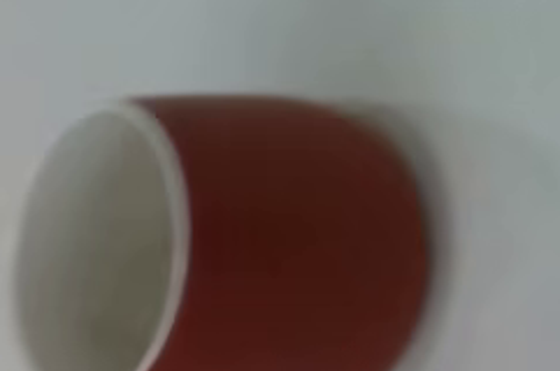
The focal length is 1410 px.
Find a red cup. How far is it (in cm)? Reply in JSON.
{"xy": [221, 263], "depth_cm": 33.8}
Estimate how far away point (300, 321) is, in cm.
35.6
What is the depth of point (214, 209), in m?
0.341
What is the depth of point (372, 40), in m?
0.426
